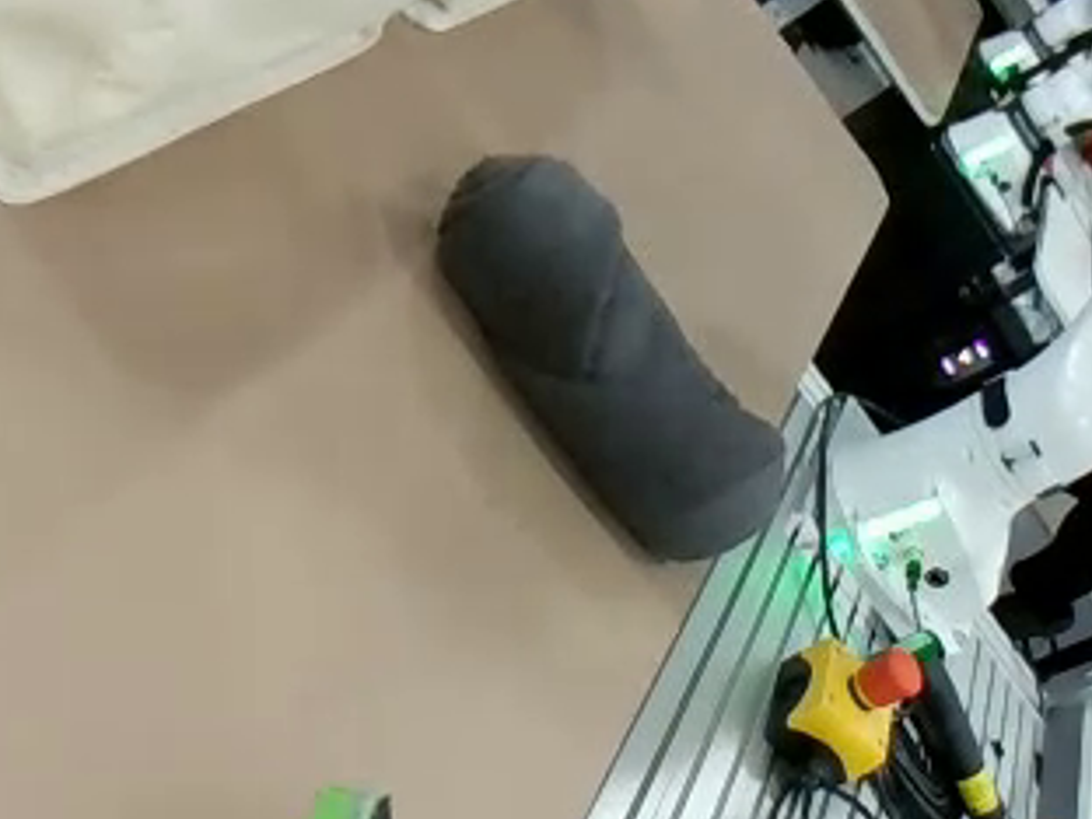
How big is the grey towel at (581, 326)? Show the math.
True size ≈ 20.8 cm
Endpoints: (470, 172), (736, 541)
Size in pixels = √((736 − 470)² + (541 − 172)²) = 455 px
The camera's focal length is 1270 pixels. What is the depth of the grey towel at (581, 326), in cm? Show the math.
Depth = focal length × true size / size in pixels = 1270 × 20.8 / 455 = 58.1 cm
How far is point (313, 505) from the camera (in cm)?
44.9
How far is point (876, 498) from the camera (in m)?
1.120
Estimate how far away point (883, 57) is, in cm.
189.7
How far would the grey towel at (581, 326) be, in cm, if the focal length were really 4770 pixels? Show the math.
Depth = focal length × true size / size in pixels = 4770 × 20.8 / 455 = 218.1 cm
